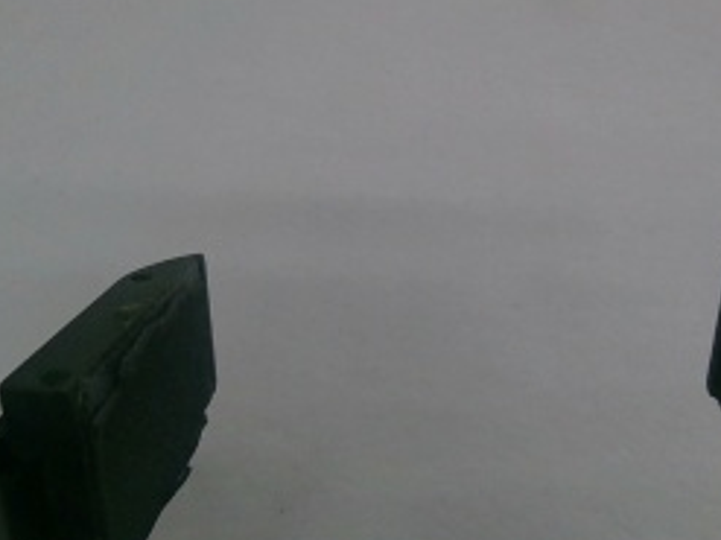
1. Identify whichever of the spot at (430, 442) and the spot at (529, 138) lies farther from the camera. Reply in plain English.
The spot at (529, 138) is deeper.
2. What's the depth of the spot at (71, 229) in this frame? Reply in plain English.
It's roughly 15.9 cm from the lens.
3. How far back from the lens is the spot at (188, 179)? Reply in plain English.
Its depth is about 17.1 cm.
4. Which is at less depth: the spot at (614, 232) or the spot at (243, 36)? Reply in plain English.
The spot at (614, 232) is closer to the camera.
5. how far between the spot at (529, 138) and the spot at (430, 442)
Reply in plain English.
Straight line: 10.4 cm.
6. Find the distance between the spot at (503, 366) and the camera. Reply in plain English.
I'd estimate 14.6 cm.
